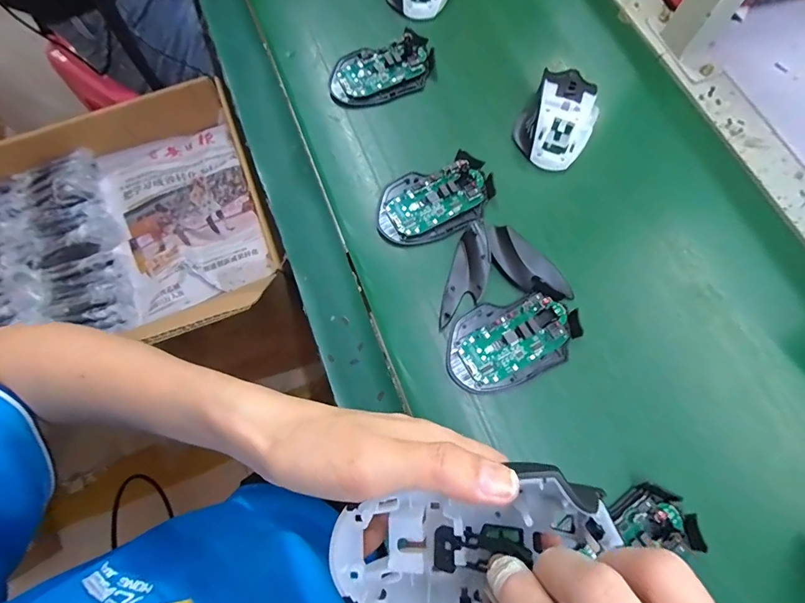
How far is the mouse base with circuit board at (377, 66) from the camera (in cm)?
42.5
